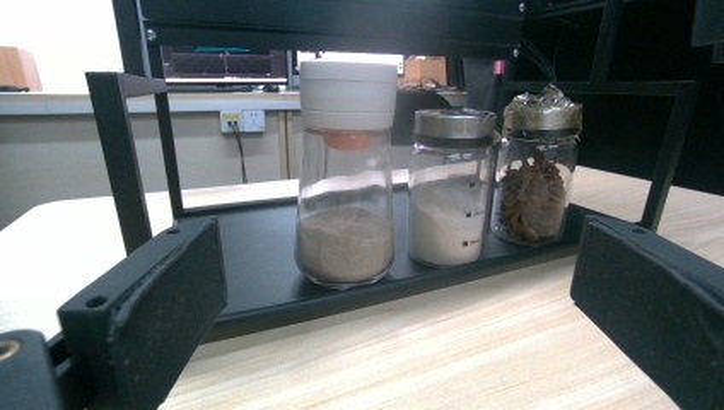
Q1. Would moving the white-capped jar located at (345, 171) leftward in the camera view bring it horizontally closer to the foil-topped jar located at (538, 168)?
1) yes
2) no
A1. 2

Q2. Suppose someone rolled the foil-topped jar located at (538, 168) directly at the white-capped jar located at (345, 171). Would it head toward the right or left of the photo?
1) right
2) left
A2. 2

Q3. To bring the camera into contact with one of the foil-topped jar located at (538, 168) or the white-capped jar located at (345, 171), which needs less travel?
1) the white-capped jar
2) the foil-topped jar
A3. 1

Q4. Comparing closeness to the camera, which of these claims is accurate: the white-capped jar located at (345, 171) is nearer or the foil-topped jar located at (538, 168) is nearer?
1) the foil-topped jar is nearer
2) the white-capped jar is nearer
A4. 2

